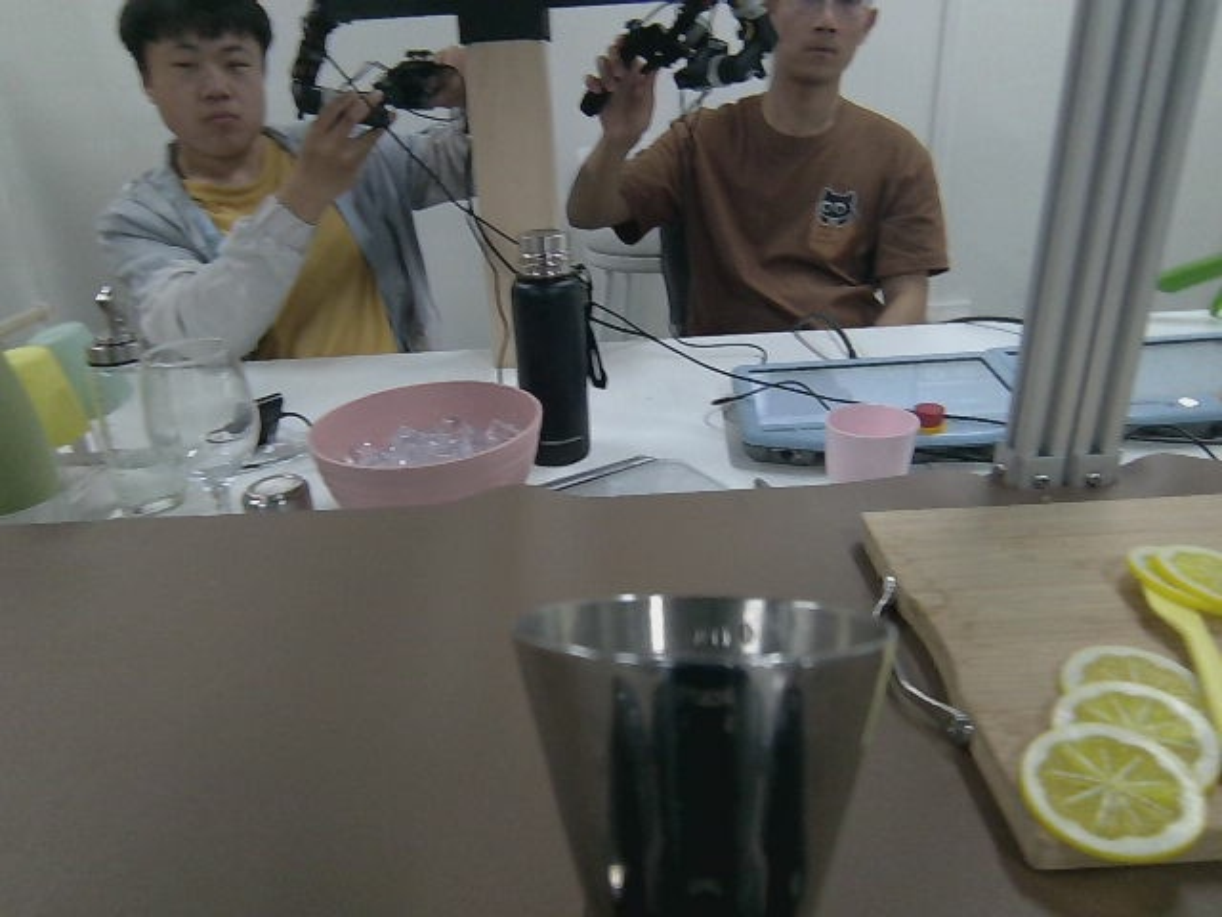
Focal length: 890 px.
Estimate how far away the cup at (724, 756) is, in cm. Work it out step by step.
Real size ≈ 5.0 cm
Edges: (547, 756), (858, 756)
Apparent size = 858 - 547 = 311 px
Depth = focal length * real size / apparent size = 890 * 5.0 / 311 = 14.3 cm
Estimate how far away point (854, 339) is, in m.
1.14
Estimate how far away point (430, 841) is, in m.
0.34
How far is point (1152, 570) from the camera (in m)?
0.43
